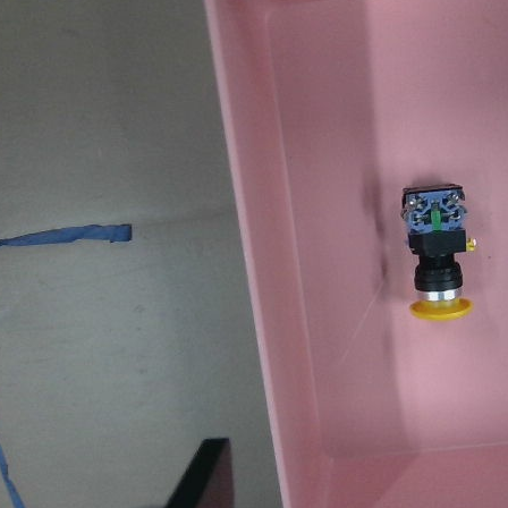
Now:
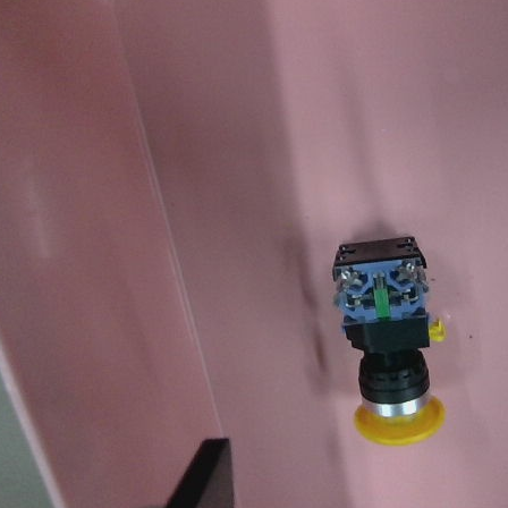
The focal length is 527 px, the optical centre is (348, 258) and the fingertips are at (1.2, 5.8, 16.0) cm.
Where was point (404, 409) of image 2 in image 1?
[446, 296]
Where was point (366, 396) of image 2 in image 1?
[419, 288]
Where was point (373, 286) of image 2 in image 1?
[431, 208]
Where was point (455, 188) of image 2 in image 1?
[483, 151]
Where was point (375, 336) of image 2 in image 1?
[431, 242]
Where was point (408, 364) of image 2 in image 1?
[451, 265]
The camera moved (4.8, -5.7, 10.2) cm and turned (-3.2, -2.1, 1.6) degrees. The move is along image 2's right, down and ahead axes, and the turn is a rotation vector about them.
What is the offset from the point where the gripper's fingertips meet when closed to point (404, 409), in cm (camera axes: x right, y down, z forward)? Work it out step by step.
In image 1: (446, 296)
Lens distortion: small
With the camera's turn undone = (446, 296) rotated by (3.2, 2.1, -1.6) degrees = (466, 264)
Shift in y = 264 - 409 = -145 px
Pixels from centre = 264 - 258 = 6 px
Depth = (focal length * move down - pixels from centre * move ahead) / shift = (527 * (-5.7) - 6 * 10.2) / (-145) = (-3003.9 - 61.2) / (-145) = -3065.1 / (-145) = 21.1 cm
Right of the camera = (x - centre x) * depth / focal length = (404 - 348) * 21.1 / 527 = 2.2 cm
Down from the camera = (y - centre y) * depth / focal length = (409 - 258) * 21.1 / 527 = 6.0 cm
Offset = (right, down, depth) - fingertips = (2.2, 6.0, 21.1) - (1.2, 5.8, 16.0) = (1.0, 0.2, 5.1) cm
Between the fingers? no
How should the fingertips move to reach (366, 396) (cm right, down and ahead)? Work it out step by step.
In image 1: (419, 288)
Lens distortion: small
With the camera's turn undone = (419, 288) rotated by (3.2, 2.1, -1.6) degrees = (439, 256)
Shift in y = 256 - 396 = -140 px
Pixels from centre = 256 - 258 = -2 px
Depth = (focal length * move down - pixels from centre * move ahead) / shift = (527 * (-5.7) - (-2) * 10.2) / (-140) = (-3003.9 - (-20.4)) / (-140) = -2983.5 / (-140) = 21.3 cm
Right of the camera = (x - centre x) * depth / focal length = (366 - 348) * 21.3 / 527 = 0.7 cm
Down from the camera = (y - centre y) * depth / focal length = (396 - 258) * 21.3 / 527 = 5.6 cm
Offset = (right, down, depth) - fingertips = (0.7, 5.6, 21.3) - (1.2, 5.8, 16.0) = (-0.5, -0.2, 5.3) cm
Between the fingers? no
